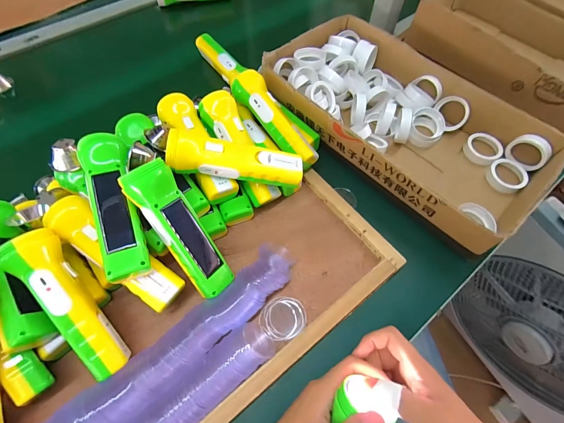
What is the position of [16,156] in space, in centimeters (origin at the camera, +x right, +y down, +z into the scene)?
(-50.7, -10.5, 58.2)

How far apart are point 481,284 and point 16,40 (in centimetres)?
106.8

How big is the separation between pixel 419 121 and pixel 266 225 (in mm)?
325

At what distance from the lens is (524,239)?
498mm

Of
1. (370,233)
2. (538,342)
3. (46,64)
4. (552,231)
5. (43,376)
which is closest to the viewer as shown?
(43,376)

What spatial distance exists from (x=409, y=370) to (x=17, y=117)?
0.784 metres

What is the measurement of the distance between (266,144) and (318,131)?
0.087m

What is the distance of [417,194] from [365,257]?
105mm

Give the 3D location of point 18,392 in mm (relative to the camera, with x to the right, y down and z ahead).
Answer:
(-249, 171, 288)

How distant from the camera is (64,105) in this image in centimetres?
66.9

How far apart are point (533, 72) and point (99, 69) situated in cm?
85.6

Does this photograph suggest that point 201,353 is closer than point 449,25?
Yes

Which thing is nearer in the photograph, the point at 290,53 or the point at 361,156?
the point at 361,156

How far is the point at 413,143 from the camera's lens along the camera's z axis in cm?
49.8

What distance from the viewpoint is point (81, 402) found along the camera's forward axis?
0.289m

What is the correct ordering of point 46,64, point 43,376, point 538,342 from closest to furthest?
point 43,376
point 538,342
point 46,64

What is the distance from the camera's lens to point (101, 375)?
302mm

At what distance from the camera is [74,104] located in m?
0.685

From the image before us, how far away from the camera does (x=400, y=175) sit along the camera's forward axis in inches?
15.40

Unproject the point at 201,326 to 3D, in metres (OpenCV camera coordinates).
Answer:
(-0.086, 0.124, 0.327)

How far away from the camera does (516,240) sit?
51.0 centimetres

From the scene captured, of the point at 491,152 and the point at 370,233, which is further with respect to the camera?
the point at 491,152

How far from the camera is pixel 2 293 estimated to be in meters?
0.294
